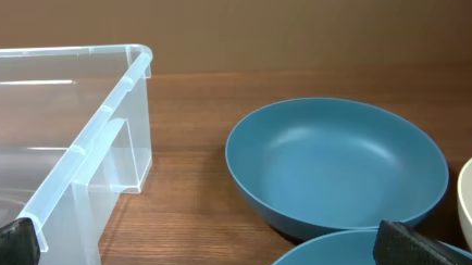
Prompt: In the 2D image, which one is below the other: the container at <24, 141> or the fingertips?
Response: The fingertips

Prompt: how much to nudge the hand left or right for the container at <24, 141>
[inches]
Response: Left by 9.7 in

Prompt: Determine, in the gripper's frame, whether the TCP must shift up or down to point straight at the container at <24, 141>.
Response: Down

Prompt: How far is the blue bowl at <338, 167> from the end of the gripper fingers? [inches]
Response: 12.6 in

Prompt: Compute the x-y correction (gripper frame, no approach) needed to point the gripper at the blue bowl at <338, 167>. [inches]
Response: Right by 5.2 in, then down by 5.8 in

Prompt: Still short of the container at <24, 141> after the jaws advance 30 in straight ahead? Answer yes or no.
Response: No

